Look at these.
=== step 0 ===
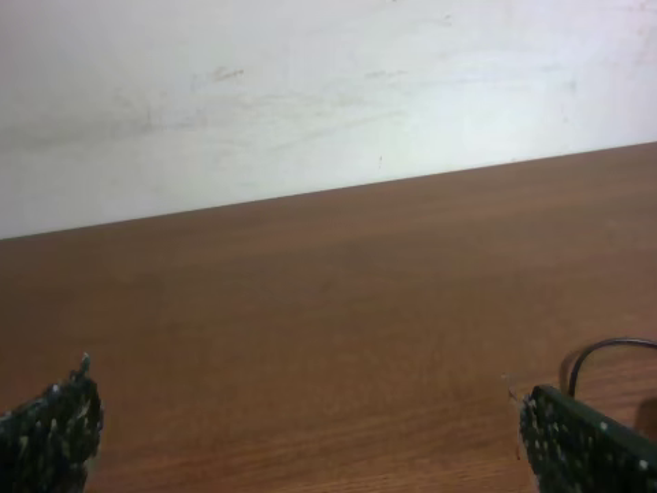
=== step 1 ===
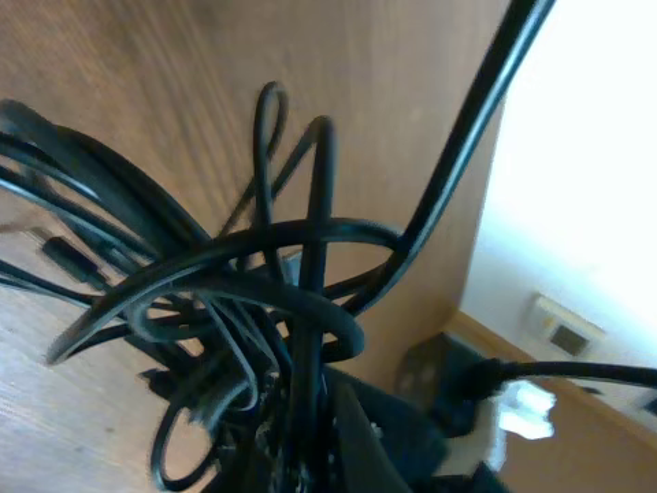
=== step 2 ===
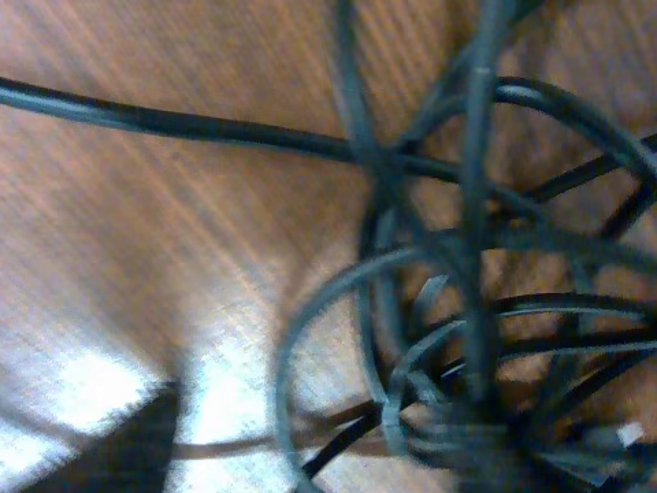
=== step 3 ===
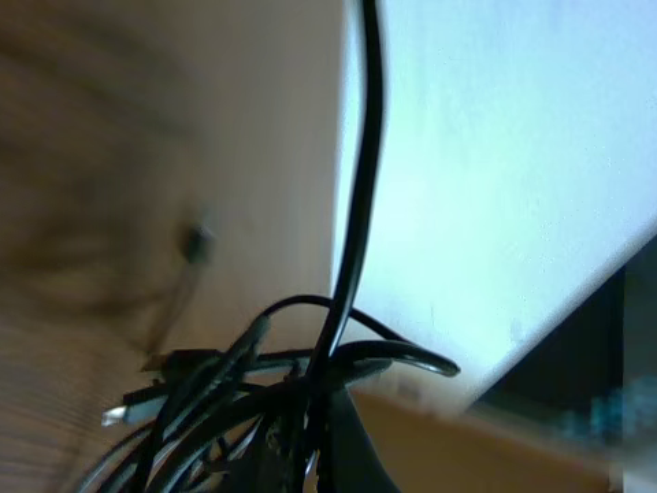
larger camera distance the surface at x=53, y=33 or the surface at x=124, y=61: The surface at x=124, y=61
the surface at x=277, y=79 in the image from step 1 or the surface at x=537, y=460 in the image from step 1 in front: The surface at x=277, y=79 in the image from step 1
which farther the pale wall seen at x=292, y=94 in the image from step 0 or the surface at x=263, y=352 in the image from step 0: The pale wall seen at x=292, y=94 in the image from step 0
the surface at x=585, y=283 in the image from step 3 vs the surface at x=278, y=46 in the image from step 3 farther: The surface at x=585, y=283 in the image from step 3
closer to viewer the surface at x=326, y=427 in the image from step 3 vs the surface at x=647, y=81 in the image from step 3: The surface at x=326, y=427 in the image from step 3
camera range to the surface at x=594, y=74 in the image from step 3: 38.7 cm
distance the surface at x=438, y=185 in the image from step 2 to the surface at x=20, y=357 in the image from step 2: 9.1 cm
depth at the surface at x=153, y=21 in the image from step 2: 7.1 cm
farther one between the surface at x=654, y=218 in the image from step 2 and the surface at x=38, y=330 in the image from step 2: The surface at x=654, y=218 in the image from step 2
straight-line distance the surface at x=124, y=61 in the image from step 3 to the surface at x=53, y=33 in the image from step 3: 3.0 cm
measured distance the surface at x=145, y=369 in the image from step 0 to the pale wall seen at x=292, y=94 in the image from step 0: 37.3 cm
